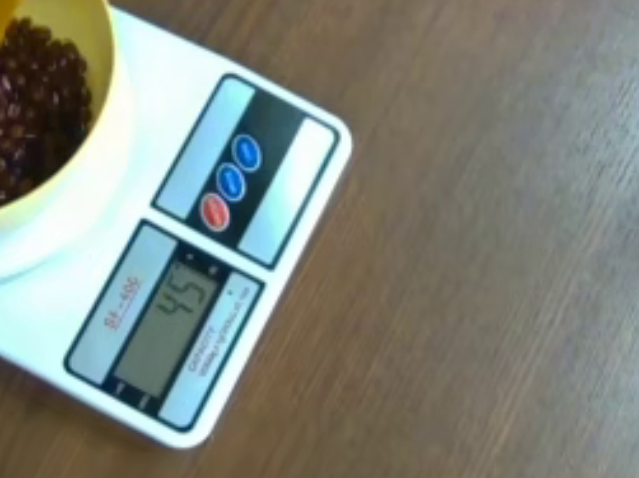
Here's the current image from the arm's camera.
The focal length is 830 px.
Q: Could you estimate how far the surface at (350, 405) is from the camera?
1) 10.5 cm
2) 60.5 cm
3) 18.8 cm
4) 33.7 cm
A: 4) 33.7 cm
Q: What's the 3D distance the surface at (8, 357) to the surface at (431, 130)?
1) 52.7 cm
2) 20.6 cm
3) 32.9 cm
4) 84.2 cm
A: 2) 20.6 cm
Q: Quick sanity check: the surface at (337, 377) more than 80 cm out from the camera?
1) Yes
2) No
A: 2) No
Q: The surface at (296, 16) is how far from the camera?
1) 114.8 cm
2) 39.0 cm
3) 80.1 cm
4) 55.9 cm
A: 2) 39.0 cm
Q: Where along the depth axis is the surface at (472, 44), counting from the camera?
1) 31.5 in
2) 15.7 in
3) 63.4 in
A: 2) 15.7 in
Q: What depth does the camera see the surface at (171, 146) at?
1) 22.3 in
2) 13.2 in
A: 2) 13.2 in
